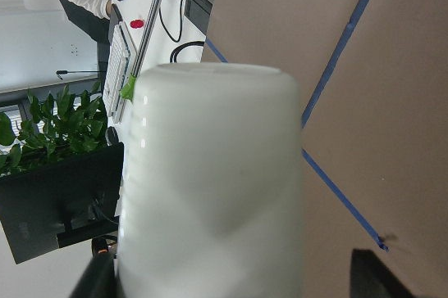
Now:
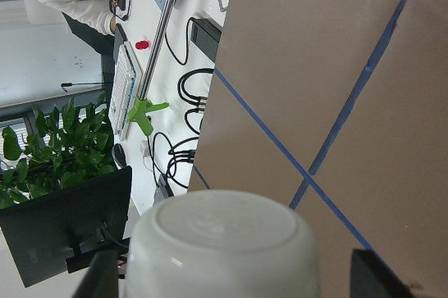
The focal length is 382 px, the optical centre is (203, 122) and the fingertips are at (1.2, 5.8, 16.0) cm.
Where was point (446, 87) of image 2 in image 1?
[421, 38]
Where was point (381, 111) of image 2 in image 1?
[361, 68]
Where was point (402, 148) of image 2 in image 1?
[380, 103]
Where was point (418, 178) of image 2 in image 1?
[394, 131]
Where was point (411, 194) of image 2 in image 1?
[388, 148]
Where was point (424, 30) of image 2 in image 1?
out of view
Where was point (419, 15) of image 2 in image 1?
out of view
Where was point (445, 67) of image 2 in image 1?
[420, 18]
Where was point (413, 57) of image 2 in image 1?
[392, 11]
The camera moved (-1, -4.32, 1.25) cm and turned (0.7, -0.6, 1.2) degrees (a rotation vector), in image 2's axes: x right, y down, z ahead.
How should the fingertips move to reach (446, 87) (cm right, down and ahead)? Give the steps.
Same point in image 1: (421, 38)
Lens distortion: small
Without the rotation = (421, 38) rotated by (-0.7, 0.6, -1.2) degrees = (424, 38)
Disparity in y = 38 - 87 = -49 px
Pixels from centre = 38 - 122 = -84 px
Depth = (focal length · move down - pixels from centre · move ahead) / disparity = (382 · (-4.32) - (-84) · 1.25) / (-49) = (-1650.24 - (-105)) / (-49) = -1545.24 / (-49) = 31.5 cm
Right of the camera = (x - centre x) · depth / focal length = (446 - 203) · 31.5 / 382 = 20.0 cm
Down from the camera = (y - centre y) · depth / focal length = (87 - 122) · 31.5 / 382 = -2.9 cm
Offset = (right, down, depth) - fingertips = (20.0, -2.9, 31.5) - (1.2, 5.8, 16.0) = (18.8, -8.7, 15.5) cm
Would the fingertips close on that exact spot? no
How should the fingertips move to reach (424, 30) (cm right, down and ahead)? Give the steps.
Same point in image 1: out of view, so can't triangulate
Estimated depth ≈ 31.1 cm
Right of the camera = (x - centre x) · depth / focal length = (424 - 203) · 31.1 / 382 = 18.0 cm
Down from the camera = (y - centre y) · depth / focal length = (30 - 122) · 31.1 / 382 = -7.5 cm
Offset = (right, down, depth) - fingertips = (18.0, -7.5, 31.1) - (1.2, 5.8, 16.0) = (16.8, -13.3, 15.1) cm
Would the fingertips close on that exact spot? no
